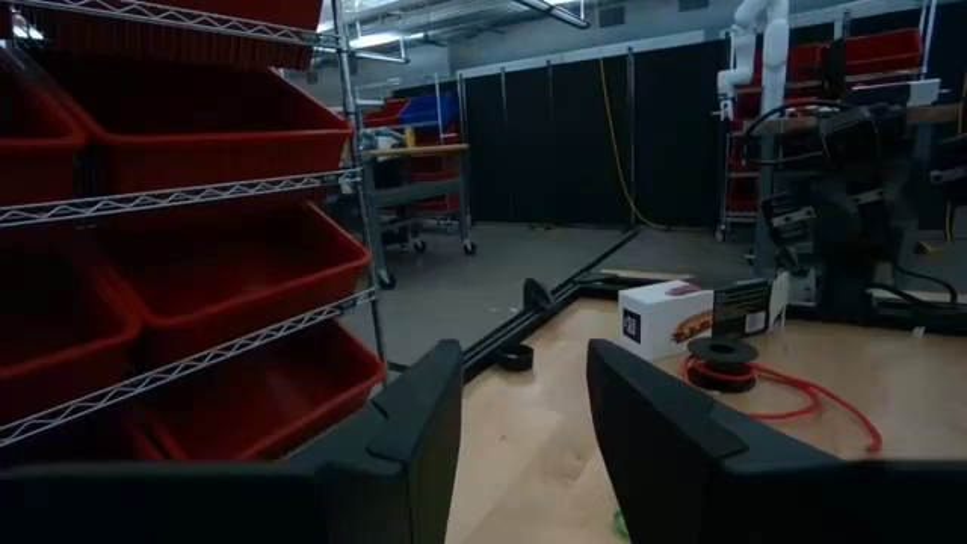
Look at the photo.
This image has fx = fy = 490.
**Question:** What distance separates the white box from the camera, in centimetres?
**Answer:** 55.6 cm

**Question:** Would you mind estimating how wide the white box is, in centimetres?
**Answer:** 10.6 cm

